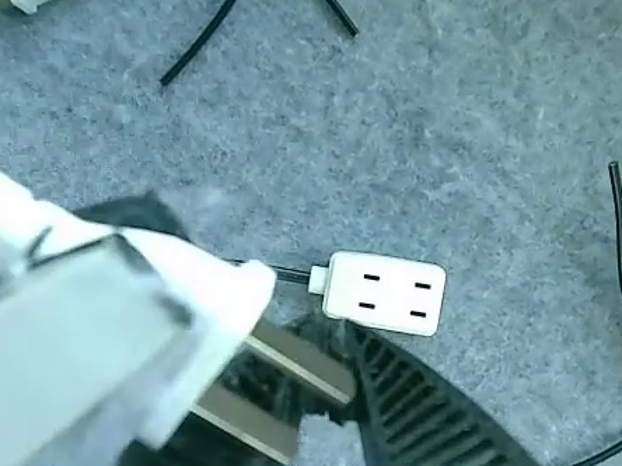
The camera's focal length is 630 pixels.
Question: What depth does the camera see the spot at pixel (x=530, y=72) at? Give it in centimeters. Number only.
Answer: 27.4

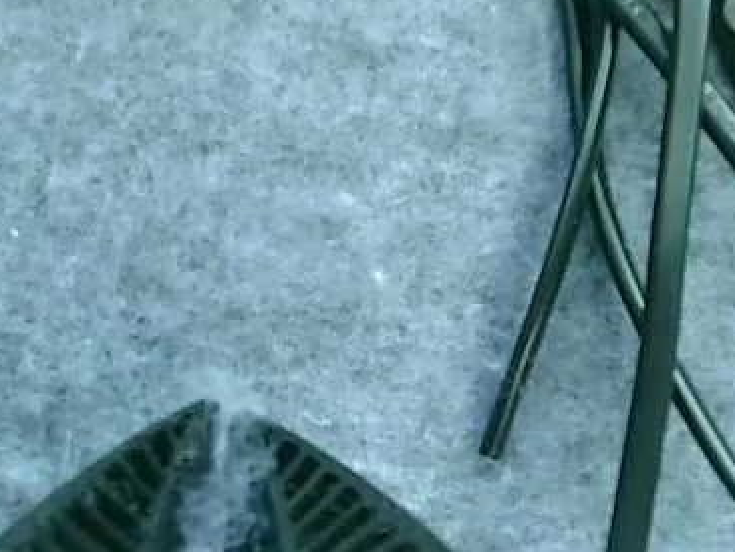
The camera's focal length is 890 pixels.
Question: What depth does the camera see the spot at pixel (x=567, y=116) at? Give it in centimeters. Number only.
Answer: 15.7

